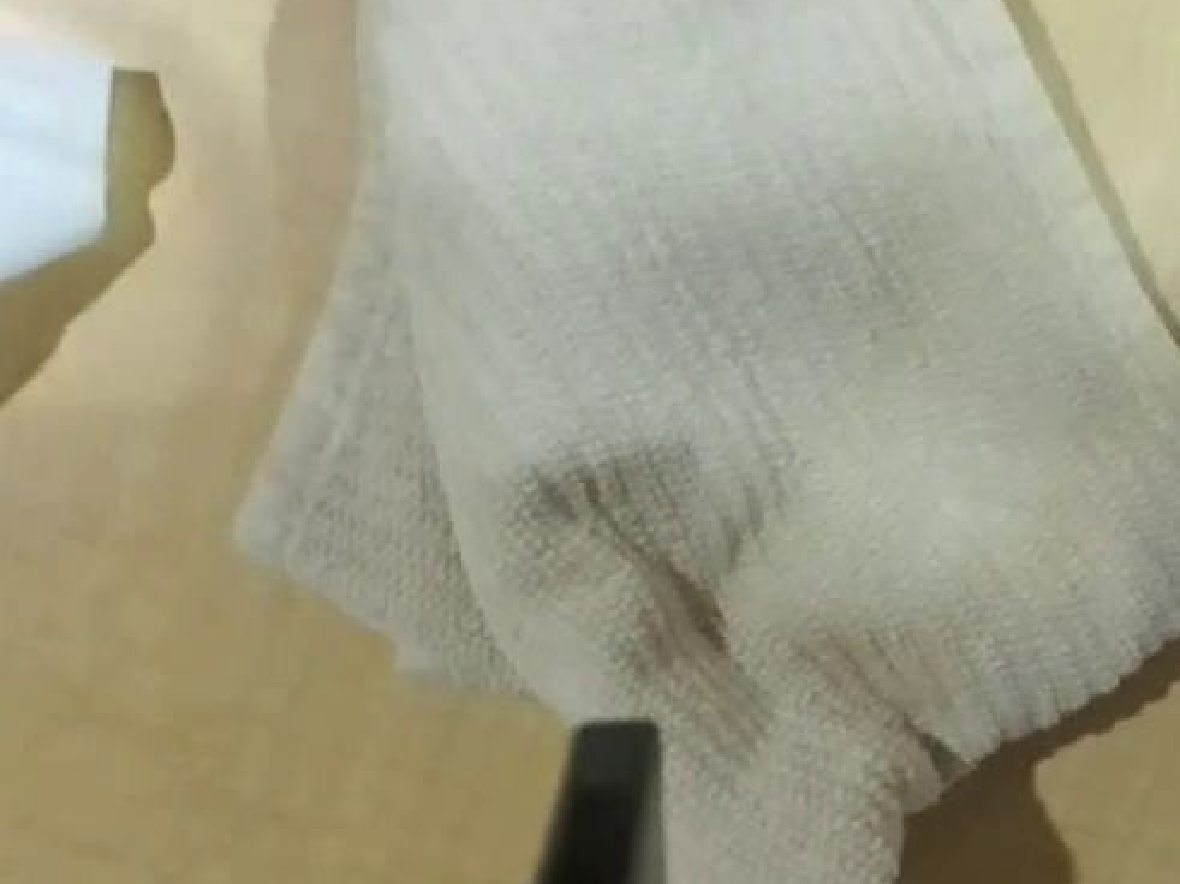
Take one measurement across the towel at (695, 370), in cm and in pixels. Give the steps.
Real size ≈ 16.0 cm
Edges: (396, 657), (1030, 51)
Size in pixels = √((1030 - 396)² + (657 - 51)²) = 877 px
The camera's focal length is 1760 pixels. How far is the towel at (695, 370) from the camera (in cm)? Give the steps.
Distance from the camera = focal length · real size / size in pixels = 1760 · 16.0 / 877 = 32.1 cm
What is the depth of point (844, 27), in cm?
30.5
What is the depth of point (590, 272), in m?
0.288
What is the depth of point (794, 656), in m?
0.312
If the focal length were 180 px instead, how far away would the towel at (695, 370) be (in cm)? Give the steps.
Distance from the camera = focal length · real size / size in pixels = 180 · 16.0 / 877 = 3.3 cm
